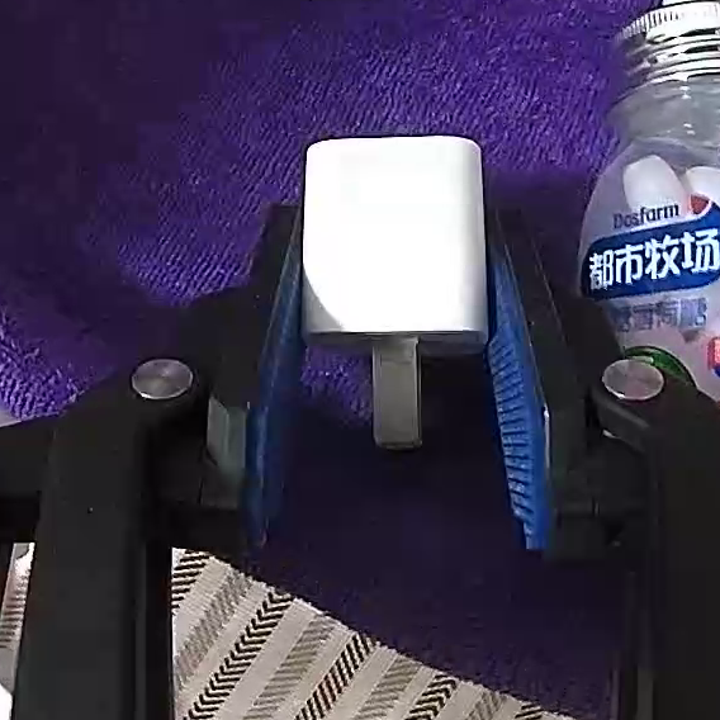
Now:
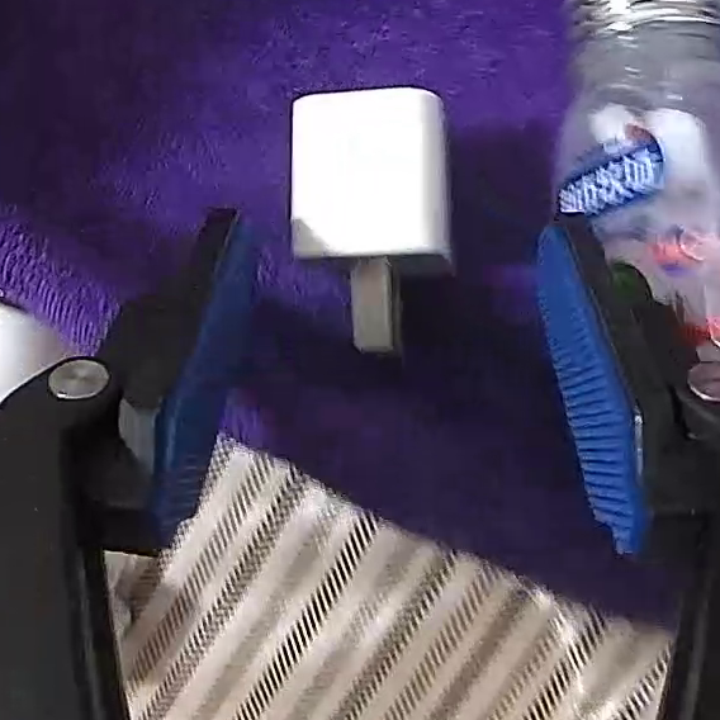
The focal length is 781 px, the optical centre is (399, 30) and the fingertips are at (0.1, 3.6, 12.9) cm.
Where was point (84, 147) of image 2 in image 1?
[52, 186]
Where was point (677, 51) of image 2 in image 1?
out of view
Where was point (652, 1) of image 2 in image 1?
[716, 50]
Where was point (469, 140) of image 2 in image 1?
[503, 199]
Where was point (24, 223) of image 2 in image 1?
out of view
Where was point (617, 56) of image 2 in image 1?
[669, 109]
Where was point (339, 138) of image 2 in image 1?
[361, 192]
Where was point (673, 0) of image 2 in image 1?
out of view
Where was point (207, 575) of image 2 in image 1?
[195, 666]
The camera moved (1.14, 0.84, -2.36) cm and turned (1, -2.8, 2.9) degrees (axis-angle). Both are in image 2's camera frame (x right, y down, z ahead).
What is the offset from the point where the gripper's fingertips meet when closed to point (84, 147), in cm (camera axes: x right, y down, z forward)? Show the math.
Same point in image 1: (52, 186)
Lens distortion: too large to triangulate
Estimated depth ~ 16.4 cm
Right of the camera ~ -7.1 cm
Down from the camera ~ 2.6 cm
From the fingertips = (right, down, depth) - fingertips = (-7.1, 2.6, 16.4) - (0.1, 3.6, 12.9) = (-7.2, -1.0, 3.5) cm
Would closing now pinch that exact spot? no
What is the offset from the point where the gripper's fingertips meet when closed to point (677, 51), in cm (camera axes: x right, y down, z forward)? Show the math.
Same point in image 1: out of view, so can't triangulate
Estimated depth ~ 12.4 cm
Right of the camera ~ 4.6 cm
Down from the camera ~ 0.3 cm
From the fingertips = (right, down, depth) - fingertips = (4.6, 0.3, 12.4) - (0.1, 3.6, 12.9) = (4.5, -3.3, -0.5) cm
Would closing now pinch that exact spot? no
